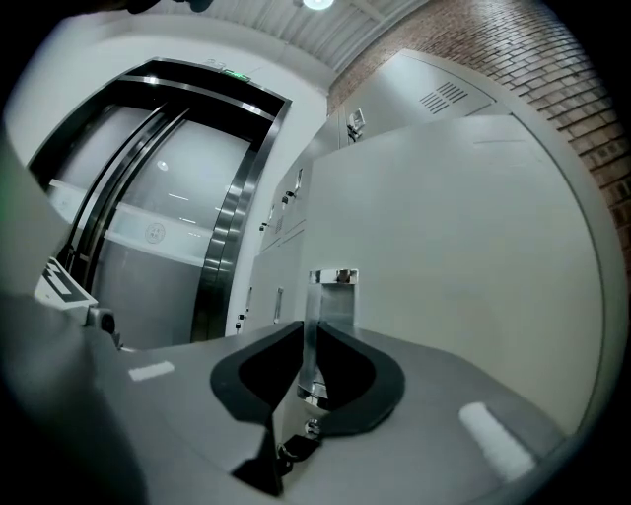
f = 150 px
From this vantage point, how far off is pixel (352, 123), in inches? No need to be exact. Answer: 12 in
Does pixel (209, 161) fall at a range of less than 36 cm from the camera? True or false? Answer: false
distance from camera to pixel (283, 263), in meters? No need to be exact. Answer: 0.43 m
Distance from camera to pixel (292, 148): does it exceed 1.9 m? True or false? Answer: false
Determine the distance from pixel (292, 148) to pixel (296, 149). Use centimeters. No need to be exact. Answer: 4 cm
